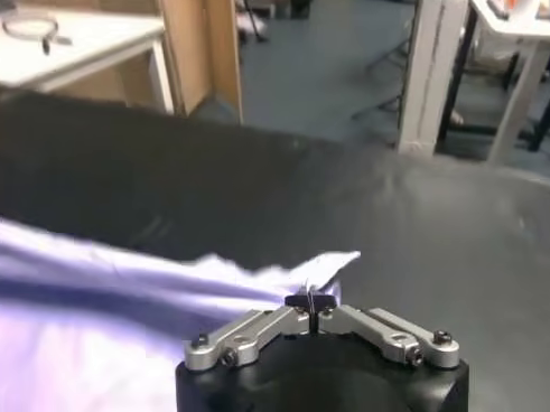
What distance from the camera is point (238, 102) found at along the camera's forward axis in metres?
2.28

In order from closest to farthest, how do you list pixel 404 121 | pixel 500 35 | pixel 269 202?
pixel 269 202, pixel 500 35, pixel 404 121

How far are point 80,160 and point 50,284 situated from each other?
0.23m

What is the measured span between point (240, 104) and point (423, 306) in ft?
6.97

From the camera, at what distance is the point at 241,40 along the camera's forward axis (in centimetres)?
383.3

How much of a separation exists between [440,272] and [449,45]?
0.90 m

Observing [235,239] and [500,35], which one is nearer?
[235,239]

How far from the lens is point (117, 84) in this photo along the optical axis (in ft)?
7.40

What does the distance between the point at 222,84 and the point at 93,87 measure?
0.79 m

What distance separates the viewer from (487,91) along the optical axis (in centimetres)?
272.1

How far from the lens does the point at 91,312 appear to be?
0.977 feet

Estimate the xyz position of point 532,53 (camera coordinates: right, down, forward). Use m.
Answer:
(0.767, -0.454, 1.060)

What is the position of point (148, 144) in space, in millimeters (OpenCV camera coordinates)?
(-177, -85, 526)

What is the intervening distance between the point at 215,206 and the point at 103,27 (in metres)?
0.97

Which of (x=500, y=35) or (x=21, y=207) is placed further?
(x=500, y=35)

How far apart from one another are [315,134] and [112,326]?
80.08 inches

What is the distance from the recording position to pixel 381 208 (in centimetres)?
40.0

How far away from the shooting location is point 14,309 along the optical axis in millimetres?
307

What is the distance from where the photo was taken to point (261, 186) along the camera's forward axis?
1.444 ft

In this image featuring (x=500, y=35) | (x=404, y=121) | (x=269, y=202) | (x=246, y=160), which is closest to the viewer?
(x=269, y=202)

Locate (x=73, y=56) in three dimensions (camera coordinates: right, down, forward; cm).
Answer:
(-48.4, -35.9, 90.9)

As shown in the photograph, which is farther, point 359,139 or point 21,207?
point 359,139

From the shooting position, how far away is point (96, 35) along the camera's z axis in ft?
3.41
